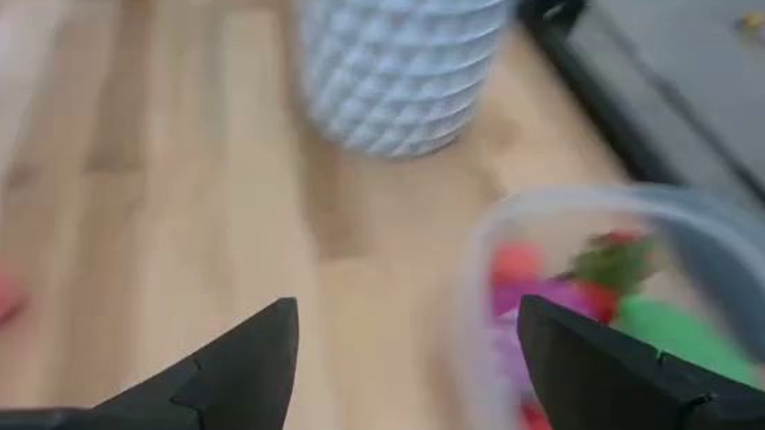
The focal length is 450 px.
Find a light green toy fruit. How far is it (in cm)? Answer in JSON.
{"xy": [685, 336], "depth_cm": 19.6}
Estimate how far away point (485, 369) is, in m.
0.182
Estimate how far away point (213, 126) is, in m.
0.311
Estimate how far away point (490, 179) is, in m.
0.305
